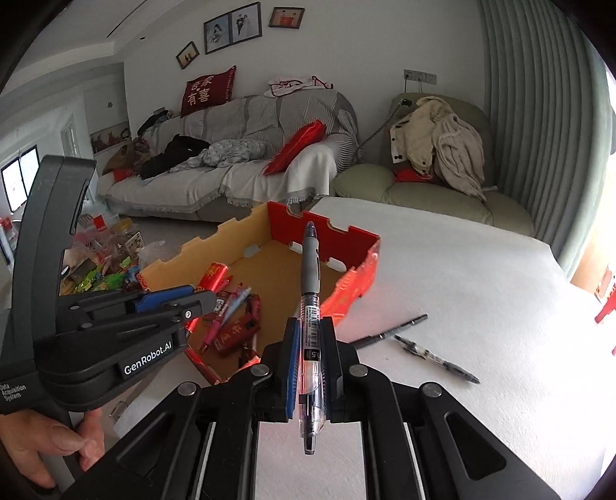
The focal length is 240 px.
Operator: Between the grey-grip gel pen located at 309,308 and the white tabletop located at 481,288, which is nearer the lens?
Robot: the grey-grip gel pen
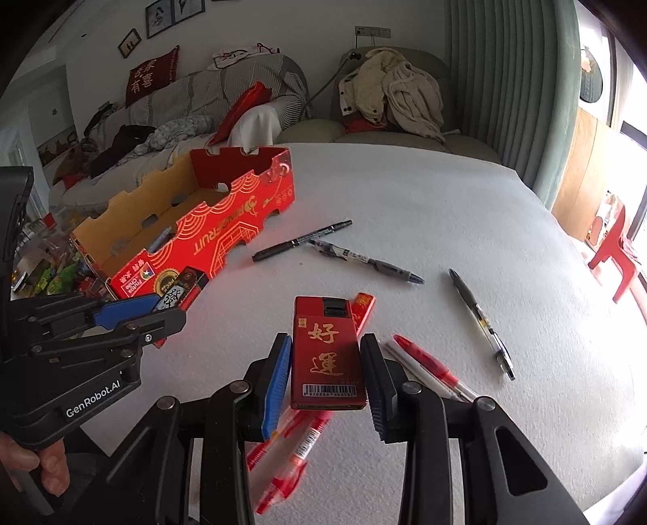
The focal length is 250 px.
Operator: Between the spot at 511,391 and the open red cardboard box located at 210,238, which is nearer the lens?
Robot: the spot at 511,391
